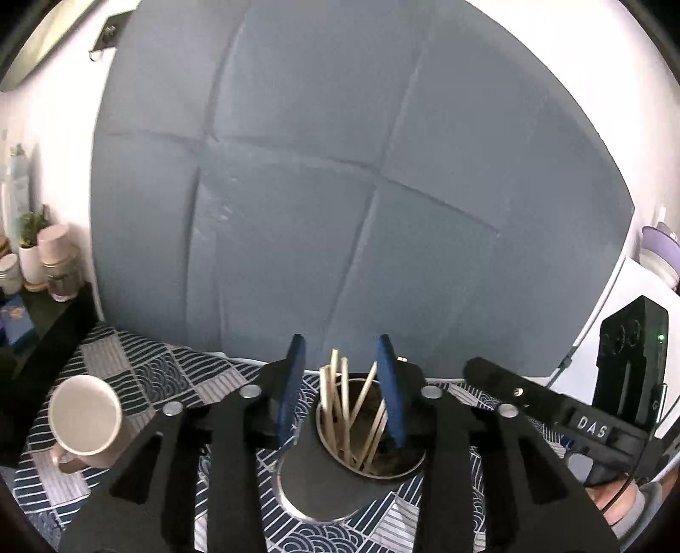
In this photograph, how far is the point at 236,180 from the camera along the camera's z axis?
0.255m

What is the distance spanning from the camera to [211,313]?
0.330 meters

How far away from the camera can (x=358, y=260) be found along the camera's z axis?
0.317 meters

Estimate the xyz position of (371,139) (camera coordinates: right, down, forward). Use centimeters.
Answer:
(3.5, -14.7, 25.2)

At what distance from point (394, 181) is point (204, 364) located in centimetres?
36.3

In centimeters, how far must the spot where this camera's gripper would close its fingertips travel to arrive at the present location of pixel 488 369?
9.5

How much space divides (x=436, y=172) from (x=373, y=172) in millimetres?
78

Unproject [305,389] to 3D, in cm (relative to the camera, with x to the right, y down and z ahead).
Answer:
(-5.1, 17.2, 37.3)

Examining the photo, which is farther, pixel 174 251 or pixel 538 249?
pixel 538 249

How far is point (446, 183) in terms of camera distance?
11.19 inches

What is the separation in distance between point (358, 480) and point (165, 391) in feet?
0.932

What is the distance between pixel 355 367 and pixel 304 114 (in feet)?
1.224

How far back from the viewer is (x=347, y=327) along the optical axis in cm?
36.9

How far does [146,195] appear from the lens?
243 millimetres

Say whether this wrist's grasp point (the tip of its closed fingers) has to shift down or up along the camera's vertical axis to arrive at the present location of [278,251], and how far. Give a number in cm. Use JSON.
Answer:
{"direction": "up", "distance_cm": 6.5}

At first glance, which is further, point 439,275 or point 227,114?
point 439,275

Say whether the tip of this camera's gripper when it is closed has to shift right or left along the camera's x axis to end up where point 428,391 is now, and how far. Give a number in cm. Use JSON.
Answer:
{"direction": "right", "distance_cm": 3.0}

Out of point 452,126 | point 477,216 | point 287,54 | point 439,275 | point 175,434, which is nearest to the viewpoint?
point 175,434

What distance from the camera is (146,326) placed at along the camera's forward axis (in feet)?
1.063

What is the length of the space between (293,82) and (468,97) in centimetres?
20.8

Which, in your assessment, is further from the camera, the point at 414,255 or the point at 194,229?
the point at 414,255

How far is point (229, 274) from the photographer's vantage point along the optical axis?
0.306 m

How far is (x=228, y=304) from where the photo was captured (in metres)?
0.327

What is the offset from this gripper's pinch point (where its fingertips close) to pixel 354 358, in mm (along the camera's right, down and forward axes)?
(25, 95, 274)

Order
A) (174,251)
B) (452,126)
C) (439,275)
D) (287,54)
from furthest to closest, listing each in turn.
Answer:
1. (439,275)
2. (174,251)
3. (452,126)
4. (287,54)

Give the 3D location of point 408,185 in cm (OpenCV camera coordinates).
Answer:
(7.9, -10.5, 28.0)

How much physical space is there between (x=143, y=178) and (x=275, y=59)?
20.3cm
